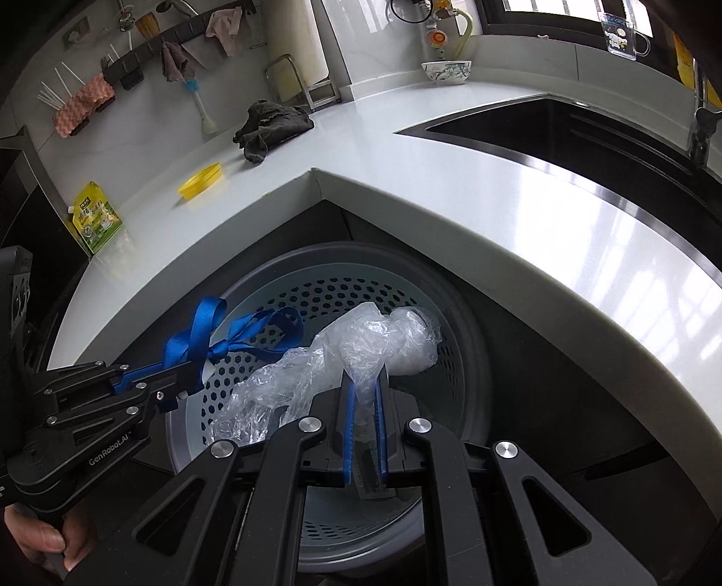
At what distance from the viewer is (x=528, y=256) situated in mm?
104

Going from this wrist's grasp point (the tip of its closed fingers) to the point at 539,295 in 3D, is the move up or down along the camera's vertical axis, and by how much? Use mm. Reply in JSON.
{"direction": "up", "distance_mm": 42}

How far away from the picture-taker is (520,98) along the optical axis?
12.25 inches

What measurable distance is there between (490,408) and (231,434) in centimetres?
15.8

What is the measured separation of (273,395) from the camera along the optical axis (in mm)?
149

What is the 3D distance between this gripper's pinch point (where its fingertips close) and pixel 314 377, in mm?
25

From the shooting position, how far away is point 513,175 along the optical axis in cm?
14.8

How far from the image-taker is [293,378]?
0.473ft

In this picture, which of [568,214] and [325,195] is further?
[325,195]

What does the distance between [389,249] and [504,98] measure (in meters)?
0.363

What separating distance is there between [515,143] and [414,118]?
0.177 metres

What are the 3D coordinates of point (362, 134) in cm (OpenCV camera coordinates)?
(0.0, -19.8, 27.3)

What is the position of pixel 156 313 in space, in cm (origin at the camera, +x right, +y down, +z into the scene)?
(-20.0, 0.6, 21.6)

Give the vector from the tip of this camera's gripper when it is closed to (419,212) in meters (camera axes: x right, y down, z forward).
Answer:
(0.031, -0.090, 0.020)

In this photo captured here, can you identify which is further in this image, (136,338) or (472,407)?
(136,338)

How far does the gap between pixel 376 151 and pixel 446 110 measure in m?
0.163

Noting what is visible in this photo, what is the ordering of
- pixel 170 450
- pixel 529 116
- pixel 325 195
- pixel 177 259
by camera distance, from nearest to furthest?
pixel 170 450, pixel 177 259, pixel 325 195, pixel 529 116

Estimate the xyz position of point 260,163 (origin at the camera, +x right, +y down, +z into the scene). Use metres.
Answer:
(-0.133, -0.187, 0.310)

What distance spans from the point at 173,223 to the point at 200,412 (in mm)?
226

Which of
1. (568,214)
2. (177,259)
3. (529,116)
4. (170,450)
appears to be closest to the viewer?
(568,214)

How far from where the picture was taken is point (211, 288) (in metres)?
0.246

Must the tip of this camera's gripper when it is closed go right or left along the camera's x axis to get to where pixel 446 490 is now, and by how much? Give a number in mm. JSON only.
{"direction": "right", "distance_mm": 18}

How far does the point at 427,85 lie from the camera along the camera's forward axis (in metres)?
0.487

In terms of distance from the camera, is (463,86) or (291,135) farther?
(463,86)

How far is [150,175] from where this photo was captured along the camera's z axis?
51.9cm

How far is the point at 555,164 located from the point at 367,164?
444 mm

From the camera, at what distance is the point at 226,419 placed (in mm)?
155
